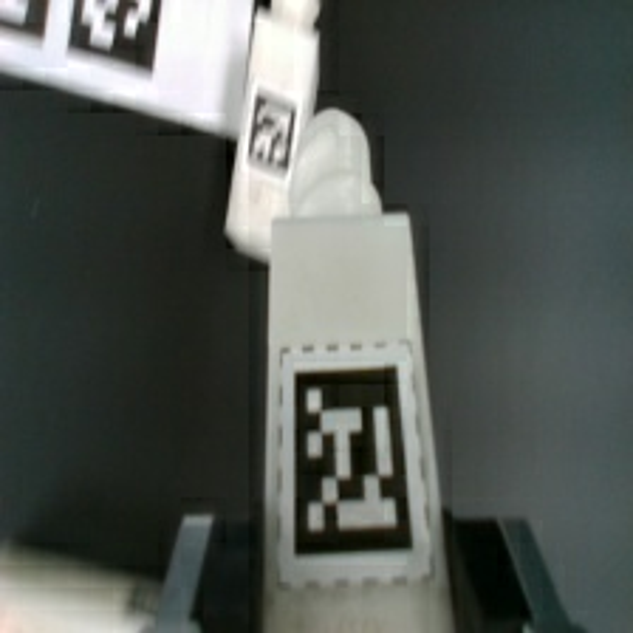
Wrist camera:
Relative to the camera, the spot at pixel (594,558) sits at a depth of 238 mm.
The camera sees the spot at pixel (541,430) at a depth of 241 mm.
distance from the spot at pixel (32,235) to the spot at pixel (541,430) is roughly 279 mm
